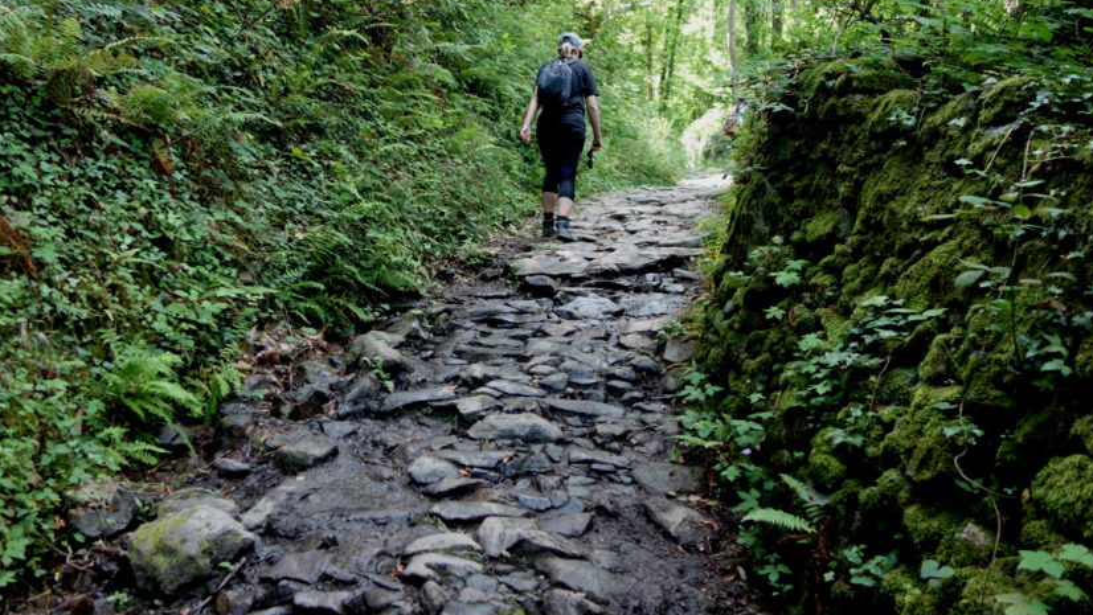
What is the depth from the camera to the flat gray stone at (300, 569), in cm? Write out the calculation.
Edges: (268, 568), (323, 572)
Physical span parallel to the image plane ~ 27.0 cm
Span in the image = sqrt((323 - 268)**2 + (572 - 568)**2) = 55 px
Focal length ~ 730 px
Distance from the camera = focal length * physical span / span in the image = 730 * 27.0 / 55 = 358.4 cm
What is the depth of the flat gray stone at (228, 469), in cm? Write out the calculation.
Edges: (211, 464), (251, 472)
Physical span parallel to the image plane ~ 24.9 cm
Span in the image = sqrt((251 - 211)**2 + (472 - 464)**2) = 41 px
Distance from the camera = focal length * physical span / span in the image = 730 * 24.9 / 41 = 443.3 cm
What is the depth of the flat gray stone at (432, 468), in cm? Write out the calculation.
Edges: (410, 478), (453, 464)
Physical span parallel to the image plane ~ 28.1 cm
Span in the image = sqrt((453 - 410)**2 + (478 - 464)**2) = 45 px
Distance from the camera = focal length * physical span / span in the image = 730 * 28.1 / 45 = 455.8 cm
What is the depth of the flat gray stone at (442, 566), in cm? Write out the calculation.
Edges: (405, 563), (483, 570)
Physical span parallel to the image plane ~ 37.4 cm
Span in the image = sqrt((483 - 405)**2 + (570 - 563)**2) = 78 px
Distance from the camera = focal length * physical span / span in the image = 730 * 37.4 / 78 = 350.0 cm
